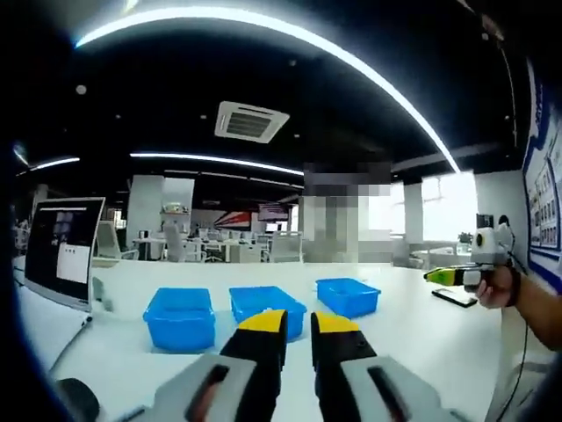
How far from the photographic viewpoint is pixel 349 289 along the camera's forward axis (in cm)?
54.4

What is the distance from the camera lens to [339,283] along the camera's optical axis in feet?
1.821

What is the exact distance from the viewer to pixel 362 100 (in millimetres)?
1928

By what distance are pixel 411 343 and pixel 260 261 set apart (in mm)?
3198

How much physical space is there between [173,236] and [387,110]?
3372 millimetres

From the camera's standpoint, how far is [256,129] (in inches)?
96.51

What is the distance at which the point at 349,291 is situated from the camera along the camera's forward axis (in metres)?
0.545

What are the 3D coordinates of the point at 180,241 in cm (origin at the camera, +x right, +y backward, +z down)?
(-137.6, -192.7, 15.7)

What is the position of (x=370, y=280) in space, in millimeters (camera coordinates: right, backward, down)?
(324, -723, 225)

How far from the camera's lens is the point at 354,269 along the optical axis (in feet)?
3.271

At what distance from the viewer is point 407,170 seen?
159.71 inches

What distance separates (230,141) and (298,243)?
7.188ft

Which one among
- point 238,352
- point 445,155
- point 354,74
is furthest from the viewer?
point 445,155

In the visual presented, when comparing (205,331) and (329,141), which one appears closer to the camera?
(205,331)

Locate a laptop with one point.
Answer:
[61,251]

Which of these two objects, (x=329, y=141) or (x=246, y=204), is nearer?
(x=329, y=141)

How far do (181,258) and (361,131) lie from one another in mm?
3312

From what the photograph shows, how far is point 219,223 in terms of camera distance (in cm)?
516.0
